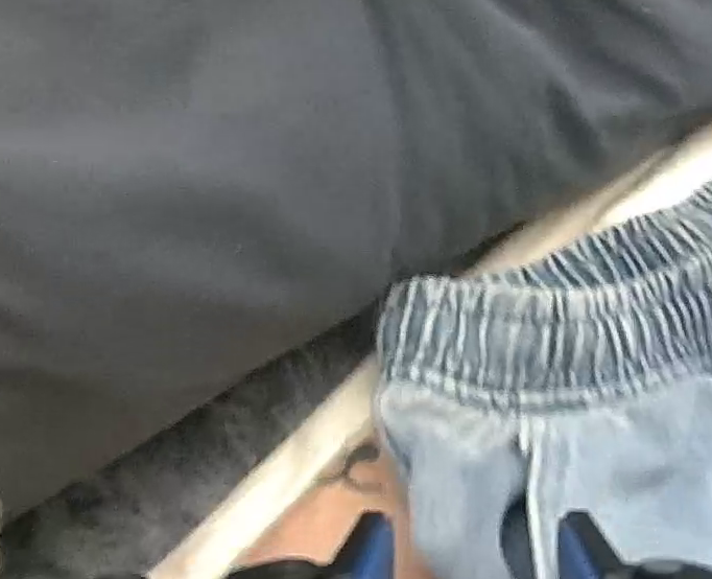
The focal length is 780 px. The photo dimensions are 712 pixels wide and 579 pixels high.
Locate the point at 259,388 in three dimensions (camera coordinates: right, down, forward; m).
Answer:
(-0.038, 0.038, 0.299)

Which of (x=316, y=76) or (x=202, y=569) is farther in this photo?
(x=202, y=569)

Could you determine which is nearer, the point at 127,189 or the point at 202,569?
the point at 127,189

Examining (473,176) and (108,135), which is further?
(473,176)

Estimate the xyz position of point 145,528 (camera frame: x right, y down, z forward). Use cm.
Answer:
(-8.0, 8.6, 26.9)

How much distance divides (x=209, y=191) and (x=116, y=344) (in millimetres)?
48

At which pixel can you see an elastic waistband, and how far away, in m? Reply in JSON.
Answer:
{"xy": [645, 280], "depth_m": 0.286}

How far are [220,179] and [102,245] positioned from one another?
0.117 feet

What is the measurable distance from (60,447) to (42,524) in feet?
0.19

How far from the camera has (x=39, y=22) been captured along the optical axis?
0.16 m

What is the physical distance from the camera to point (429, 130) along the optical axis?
242 millimetres

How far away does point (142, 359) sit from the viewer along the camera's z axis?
0.702 feet

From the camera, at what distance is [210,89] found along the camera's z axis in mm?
191

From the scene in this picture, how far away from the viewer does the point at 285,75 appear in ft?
0.67

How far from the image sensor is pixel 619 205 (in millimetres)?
339

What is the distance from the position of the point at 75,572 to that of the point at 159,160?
0.518 feet

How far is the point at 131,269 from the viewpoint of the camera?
19.2 cm

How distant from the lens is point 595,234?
0.31 m
